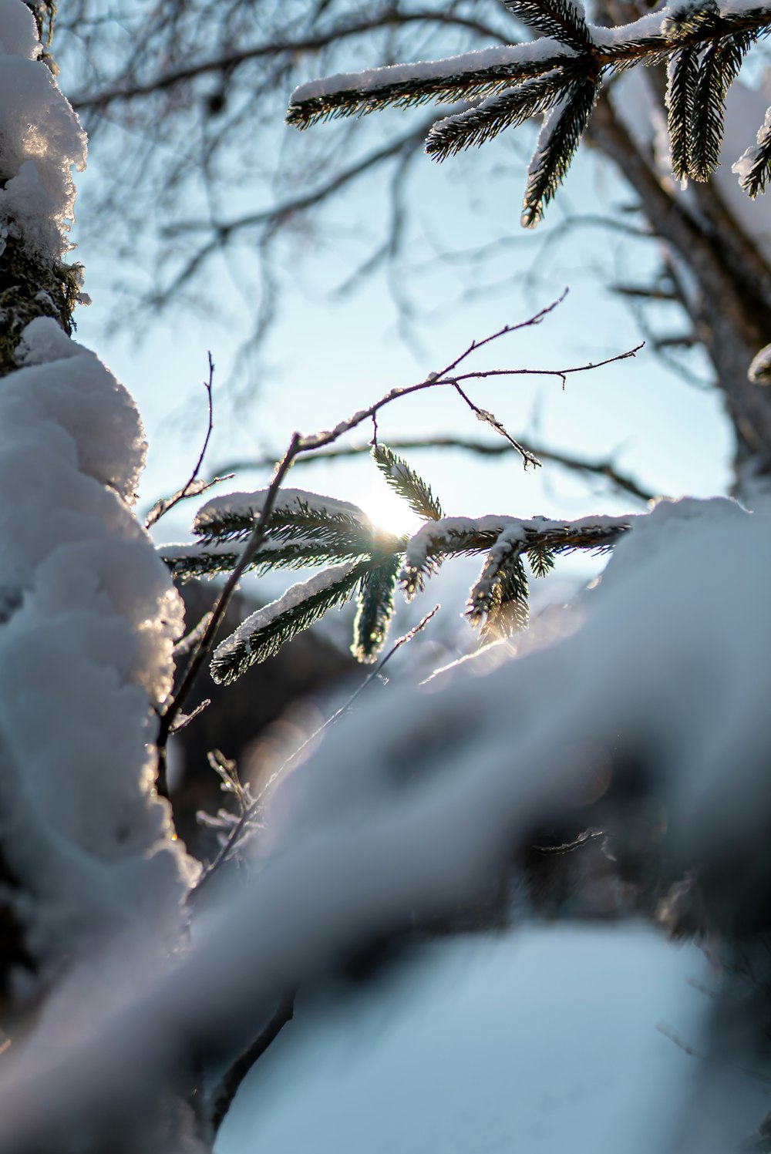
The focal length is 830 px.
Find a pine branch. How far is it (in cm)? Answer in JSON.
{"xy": [409, 90], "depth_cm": 51.2}
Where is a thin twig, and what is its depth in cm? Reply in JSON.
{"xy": [316, 445], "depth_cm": 44.3}
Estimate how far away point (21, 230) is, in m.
0.524
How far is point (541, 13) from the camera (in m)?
0.492
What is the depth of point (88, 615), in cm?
36.3
